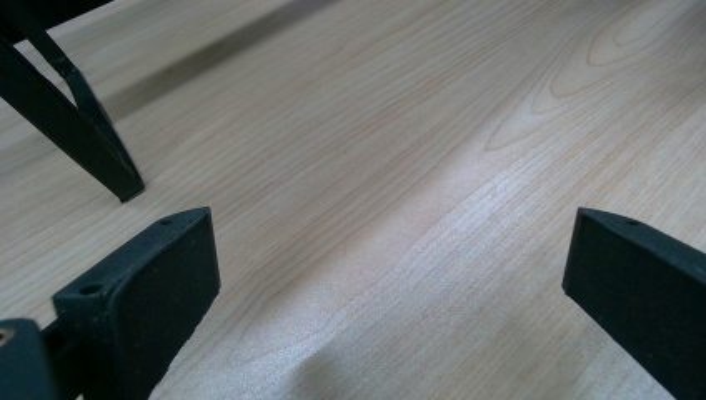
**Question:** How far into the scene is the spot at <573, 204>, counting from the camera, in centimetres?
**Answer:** 12.9 cm

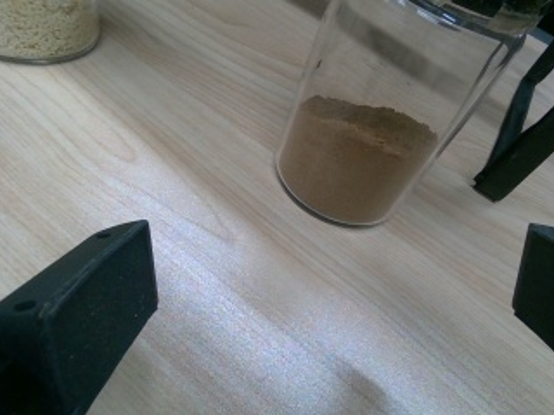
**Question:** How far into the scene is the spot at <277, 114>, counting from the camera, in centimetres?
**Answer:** 18.6 cm

